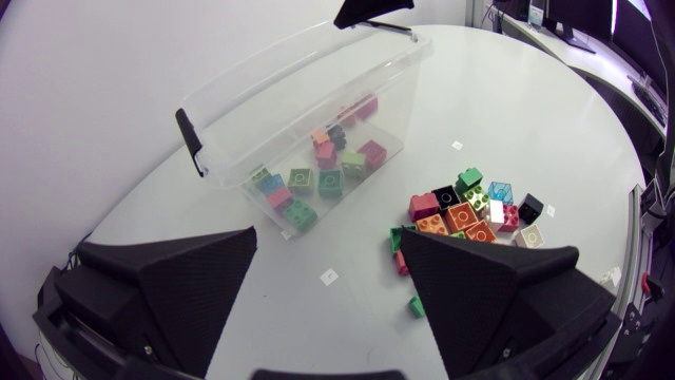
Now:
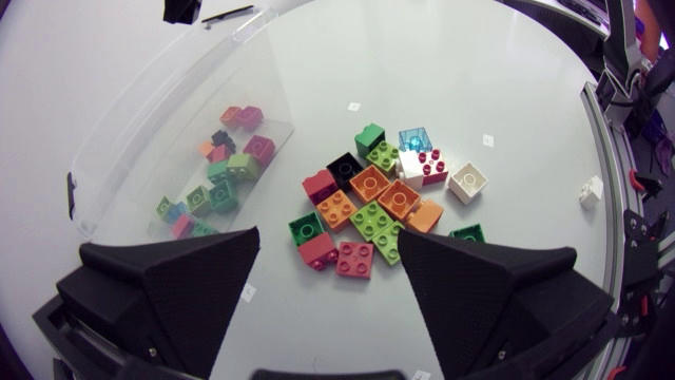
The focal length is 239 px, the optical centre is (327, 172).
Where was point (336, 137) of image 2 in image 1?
[438, 167]
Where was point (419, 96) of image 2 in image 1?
[509, 154]
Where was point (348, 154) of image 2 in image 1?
[450, 187]
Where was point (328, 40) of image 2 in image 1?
[439, 72]
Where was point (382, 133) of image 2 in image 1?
[480, 178]
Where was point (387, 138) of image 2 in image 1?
[481, 183]
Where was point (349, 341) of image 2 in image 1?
[407, 340]
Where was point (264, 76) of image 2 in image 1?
[405, 96]
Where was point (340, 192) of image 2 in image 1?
[438, 216]
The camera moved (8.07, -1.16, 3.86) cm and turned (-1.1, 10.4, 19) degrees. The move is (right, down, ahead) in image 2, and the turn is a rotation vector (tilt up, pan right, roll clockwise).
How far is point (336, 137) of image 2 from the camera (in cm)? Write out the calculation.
Match in image 1: (438, 167)
Lens distortion: too large to triangulate
Depth by eye ≈ 31.5 cm
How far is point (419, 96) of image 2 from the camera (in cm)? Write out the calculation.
Match in image 1: (509, 154)
Lens distortion: too large to triangulate
Depth by eye ≈ 32.3 cm
